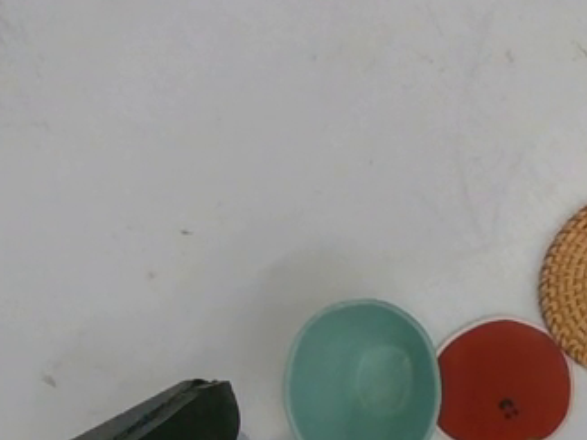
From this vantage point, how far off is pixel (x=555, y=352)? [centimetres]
43.0
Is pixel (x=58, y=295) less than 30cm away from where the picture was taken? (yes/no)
no
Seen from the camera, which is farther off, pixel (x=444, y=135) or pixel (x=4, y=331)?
pixel (x=4, y=331)
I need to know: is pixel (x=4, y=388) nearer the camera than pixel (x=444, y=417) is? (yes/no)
no
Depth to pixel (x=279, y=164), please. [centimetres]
50.5
